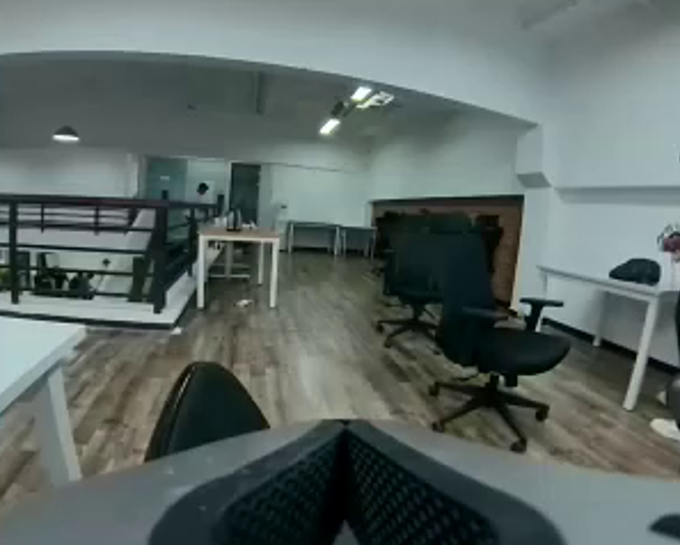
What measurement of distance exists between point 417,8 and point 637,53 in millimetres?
2050

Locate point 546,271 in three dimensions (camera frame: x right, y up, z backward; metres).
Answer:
(1.600, -0.008, -2.467)

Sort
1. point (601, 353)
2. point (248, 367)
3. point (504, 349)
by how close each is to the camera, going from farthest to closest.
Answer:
point (601, 353), point (248, 367), point (504, 349)

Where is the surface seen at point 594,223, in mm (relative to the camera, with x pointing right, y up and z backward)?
(2447, 442, -2877)

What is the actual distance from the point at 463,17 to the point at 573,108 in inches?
56.64

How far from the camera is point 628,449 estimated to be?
1.396 m

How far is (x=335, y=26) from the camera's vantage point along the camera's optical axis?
2533 millimetres

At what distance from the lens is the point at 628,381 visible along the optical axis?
84.98 inches

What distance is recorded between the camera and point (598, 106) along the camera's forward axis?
260.5cm

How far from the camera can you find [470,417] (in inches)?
69.68

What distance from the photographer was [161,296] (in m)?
2.713

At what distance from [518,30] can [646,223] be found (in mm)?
2335

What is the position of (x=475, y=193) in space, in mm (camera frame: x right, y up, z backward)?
(1871, 1079, -4524)

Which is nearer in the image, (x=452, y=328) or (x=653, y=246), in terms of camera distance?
(x=452, y=328)

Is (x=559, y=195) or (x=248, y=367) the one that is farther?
(x=559, y=195)

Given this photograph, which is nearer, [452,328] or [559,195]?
[452,328]

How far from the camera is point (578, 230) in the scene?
10.013ft

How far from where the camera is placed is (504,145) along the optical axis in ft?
12.918

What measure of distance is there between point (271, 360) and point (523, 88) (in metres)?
3.526

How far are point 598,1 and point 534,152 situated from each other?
164.5cm

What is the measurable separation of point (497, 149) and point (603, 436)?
3.590 m

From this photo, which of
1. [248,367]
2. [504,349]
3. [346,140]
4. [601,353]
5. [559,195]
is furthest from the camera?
[346,140]

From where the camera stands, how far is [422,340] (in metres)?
2.952
